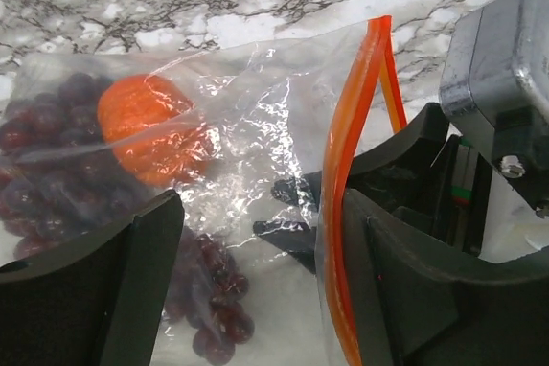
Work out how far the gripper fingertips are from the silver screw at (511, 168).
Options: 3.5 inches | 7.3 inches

3.5 inches

